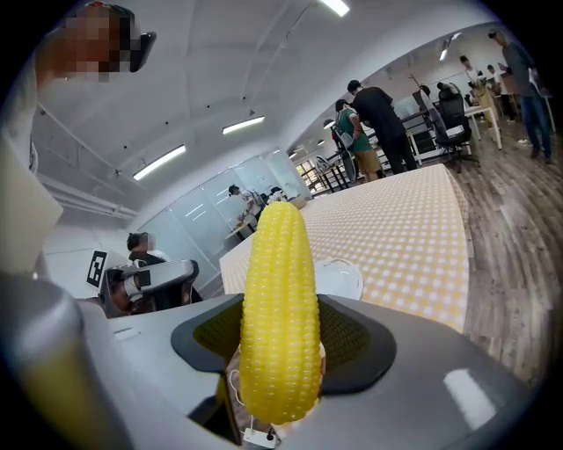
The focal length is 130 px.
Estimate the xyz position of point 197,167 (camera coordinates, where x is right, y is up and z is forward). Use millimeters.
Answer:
(-2357, 1690, 3189)

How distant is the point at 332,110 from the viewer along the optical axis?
9.429 feet

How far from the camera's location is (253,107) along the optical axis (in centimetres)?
301.8

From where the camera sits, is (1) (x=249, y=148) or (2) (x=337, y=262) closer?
(2) (x=337, y=262)

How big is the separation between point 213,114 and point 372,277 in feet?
13.31

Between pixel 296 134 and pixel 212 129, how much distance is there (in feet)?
8.37

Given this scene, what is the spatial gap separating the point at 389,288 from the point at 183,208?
4.02 meters

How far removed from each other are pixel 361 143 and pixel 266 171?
10.539ft

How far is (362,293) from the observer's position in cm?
17.5

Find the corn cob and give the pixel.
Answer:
[279, 308]

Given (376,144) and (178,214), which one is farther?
(178,214)

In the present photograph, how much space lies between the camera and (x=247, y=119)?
8.662 ft

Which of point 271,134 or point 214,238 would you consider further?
point 271,134

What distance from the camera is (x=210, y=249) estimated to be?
3.32m

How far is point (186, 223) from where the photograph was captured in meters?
3.06

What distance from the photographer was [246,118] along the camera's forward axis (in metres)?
3.33

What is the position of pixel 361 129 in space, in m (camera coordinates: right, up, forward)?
(0.999, 1.229, 1.296)

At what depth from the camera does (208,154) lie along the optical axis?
3316mm
